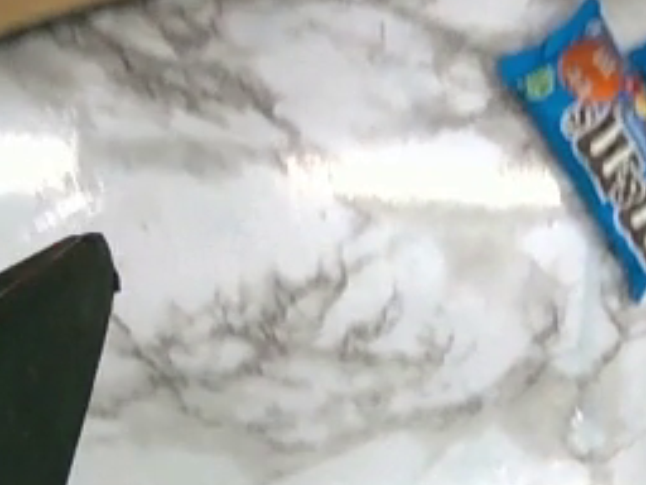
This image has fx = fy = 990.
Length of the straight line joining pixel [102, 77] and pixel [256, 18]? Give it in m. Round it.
0.07 m
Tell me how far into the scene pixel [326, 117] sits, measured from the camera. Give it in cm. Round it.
42 cm
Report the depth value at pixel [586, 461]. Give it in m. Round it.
0.45 m
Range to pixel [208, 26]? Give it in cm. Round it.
40 cm
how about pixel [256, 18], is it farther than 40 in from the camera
Nope
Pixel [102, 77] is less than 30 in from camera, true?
Yep
